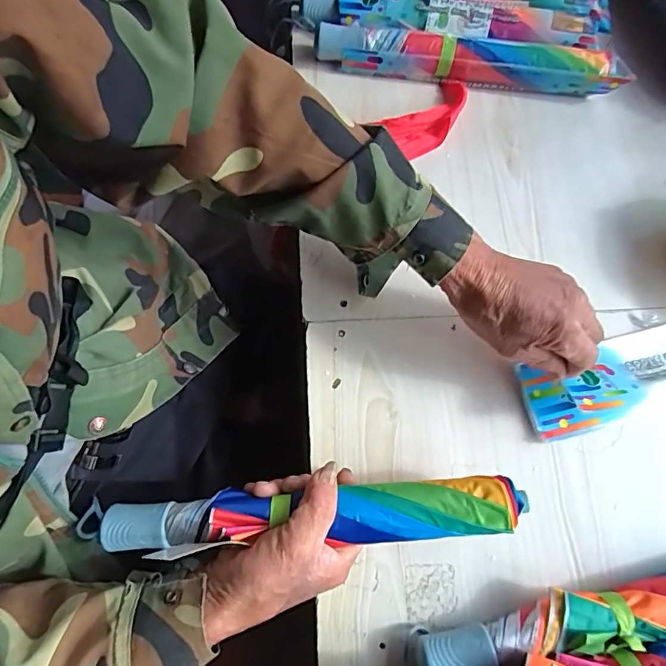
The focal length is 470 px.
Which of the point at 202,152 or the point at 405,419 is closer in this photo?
the point at 202,152

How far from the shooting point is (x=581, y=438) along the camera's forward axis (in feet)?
1.47

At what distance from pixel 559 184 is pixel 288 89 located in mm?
367

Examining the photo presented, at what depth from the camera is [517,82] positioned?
547 millimetres

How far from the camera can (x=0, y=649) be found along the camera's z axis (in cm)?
32.6

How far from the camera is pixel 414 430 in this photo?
454 mm

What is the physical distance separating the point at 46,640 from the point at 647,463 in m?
0.53

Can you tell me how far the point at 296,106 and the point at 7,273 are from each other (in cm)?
21.4

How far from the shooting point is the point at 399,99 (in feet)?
1.89

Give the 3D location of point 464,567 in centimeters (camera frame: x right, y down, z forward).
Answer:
(11.7, 20.9, 41.7)

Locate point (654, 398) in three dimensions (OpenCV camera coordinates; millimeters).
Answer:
(315, 64, 459)

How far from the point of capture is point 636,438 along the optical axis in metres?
0.45

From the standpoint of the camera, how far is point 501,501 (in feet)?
1.18

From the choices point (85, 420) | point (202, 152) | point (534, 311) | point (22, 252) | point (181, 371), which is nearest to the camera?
point (22, 252)

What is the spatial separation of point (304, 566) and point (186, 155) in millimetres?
309

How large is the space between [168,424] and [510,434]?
13.95 inches

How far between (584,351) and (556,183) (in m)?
0.27

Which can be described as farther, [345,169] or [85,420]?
[85,420]

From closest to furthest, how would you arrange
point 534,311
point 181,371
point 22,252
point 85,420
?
point 22,252 → point 534,311 → point 85,420 → point 181,371

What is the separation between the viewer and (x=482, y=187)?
0.54m

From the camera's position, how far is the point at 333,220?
0.37 m

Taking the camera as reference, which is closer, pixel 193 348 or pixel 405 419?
pixel 405 419

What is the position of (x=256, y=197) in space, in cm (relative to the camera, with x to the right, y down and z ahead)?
(-6.0, -10.7, 36.8)
